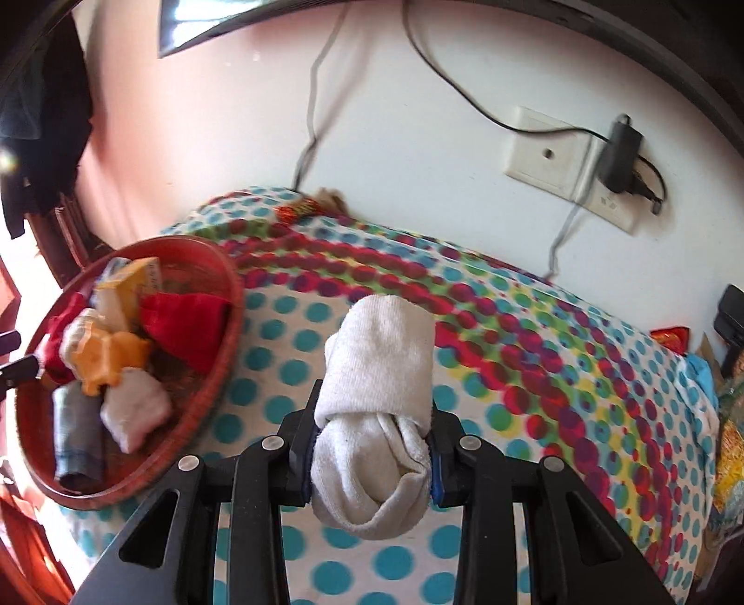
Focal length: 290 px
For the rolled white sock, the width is 0.04 m.
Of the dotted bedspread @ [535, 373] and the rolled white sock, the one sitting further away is the dotted bedspread.
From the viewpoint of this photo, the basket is 0.17 m away.
